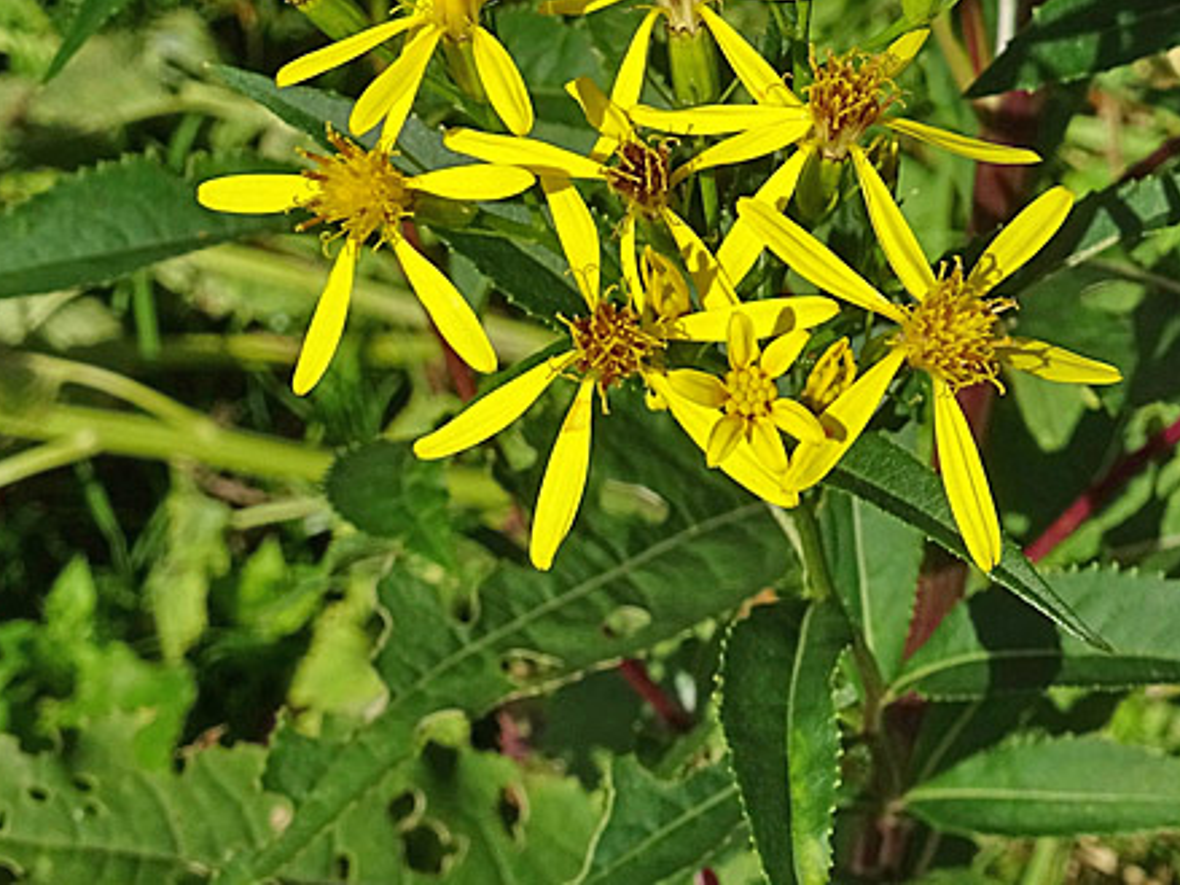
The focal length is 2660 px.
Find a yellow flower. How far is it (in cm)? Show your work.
Location: (603, 372)
Opposite edges: (426, 458), (829, 302)
Apparent span = sqrt((829 - 426)^2 + (458 - 302)^2) = 432 px
Actual span ≈ 3.0 cm
Depth = focal length * actual span / apparent span = 2660 * 3.0 / 432 = 18.5 cm
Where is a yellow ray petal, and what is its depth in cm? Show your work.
Location: (966, 480)
Opposite edges: (939, 383), (990, 568)
Apparent span = sqrt((990 - 939)^2 + (568 - 383)^2) = 192 px
Actual span ≈ 1.3 cm
Depth = focal length * actual span / apparent span = 2660 * 1.3 / 192 = 18.0 cm
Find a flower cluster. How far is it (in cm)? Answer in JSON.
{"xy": [684, 149], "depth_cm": 19.1}
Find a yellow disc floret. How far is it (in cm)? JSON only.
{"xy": [955, 332], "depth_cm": 19.0}
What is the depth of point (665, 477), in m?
0.226
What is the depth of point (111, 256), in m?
0.226
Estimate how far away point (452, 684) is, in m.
0.216
